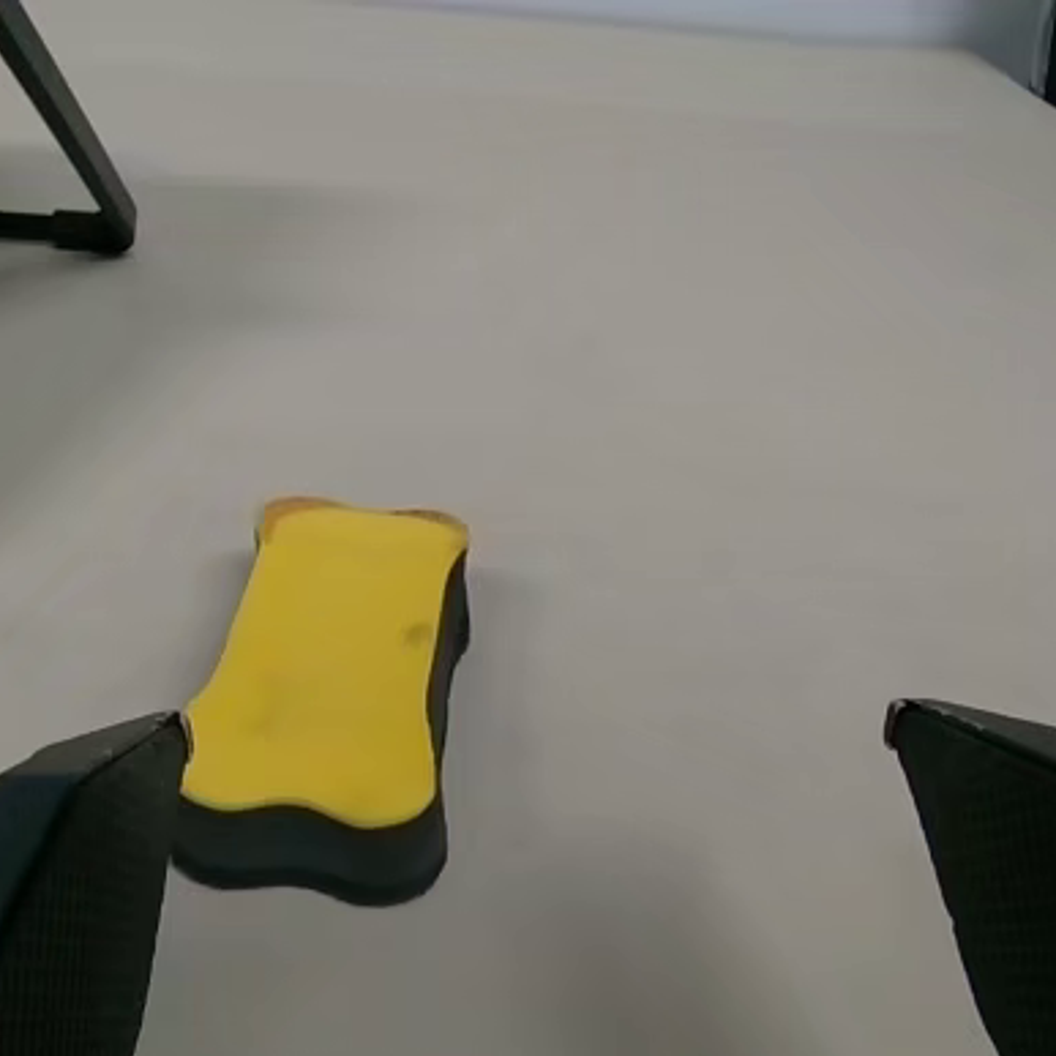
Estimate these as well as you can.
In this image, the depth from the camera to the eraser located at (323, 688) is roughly 16.1 cm.
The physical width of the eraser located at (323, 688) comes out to 3.7 cm.
